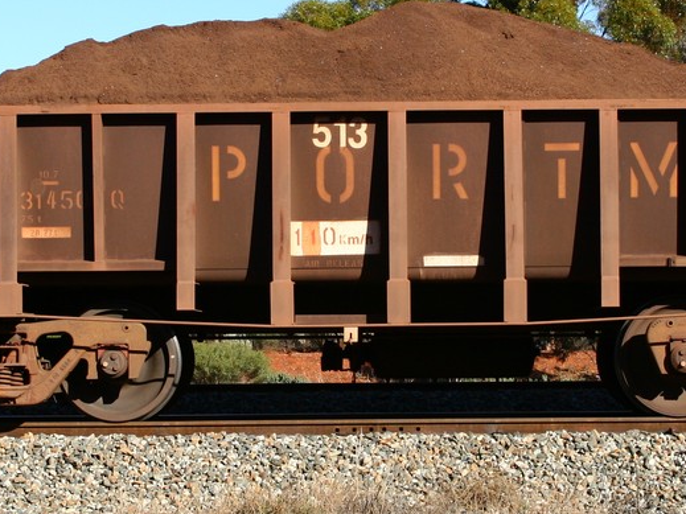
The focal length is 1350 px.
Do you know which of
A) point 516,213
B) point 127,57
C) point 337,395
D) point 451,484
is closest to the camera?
point 451,484

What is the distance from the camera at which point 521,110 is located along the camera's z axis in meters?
11.8

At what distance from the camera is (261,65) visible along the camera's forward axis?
2716 centimetres

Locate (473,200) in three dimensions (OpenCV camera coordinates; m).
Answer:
(1.16, -0.50, 11.93)

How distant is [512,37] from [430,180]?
68.1 feet

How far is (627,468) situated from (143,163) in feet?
16.3

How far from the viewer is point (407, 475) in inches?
399

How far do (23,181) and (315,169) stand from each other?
261cm

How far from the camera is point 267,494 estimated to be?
947 centimetres

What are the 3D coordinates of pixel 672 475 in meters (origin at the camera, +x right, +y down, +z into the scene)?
(2.47, 1.64, 10.12)

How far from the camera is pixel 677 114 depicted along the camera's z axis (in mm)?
11848

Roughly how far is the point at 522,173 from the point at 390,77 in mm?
15743

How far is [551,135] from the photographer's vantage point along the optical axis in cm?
1193

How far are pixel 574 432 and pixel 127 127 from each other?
186 inches

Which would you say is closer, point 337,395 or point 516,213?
point 516,213

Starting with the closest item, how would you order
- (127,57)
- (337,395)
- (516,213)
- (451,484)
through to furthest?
(451,484) < (516,213) < (337,395) < (127,57)

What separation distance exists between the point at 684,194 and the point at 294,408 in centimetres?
429

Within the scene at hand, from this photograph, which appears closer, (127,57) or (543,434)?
(543,434)

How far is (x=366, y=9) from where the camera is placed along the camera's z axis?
159ft

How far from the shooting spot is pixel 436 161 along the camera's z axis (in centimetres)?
1192

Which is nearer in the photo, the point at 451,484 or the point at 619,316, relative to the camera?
the point at 451,484

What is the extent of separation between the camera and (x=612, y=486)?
9945 millimetres

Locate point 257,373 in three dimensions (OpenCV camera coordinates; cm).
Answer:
(-133, 180, 2090)
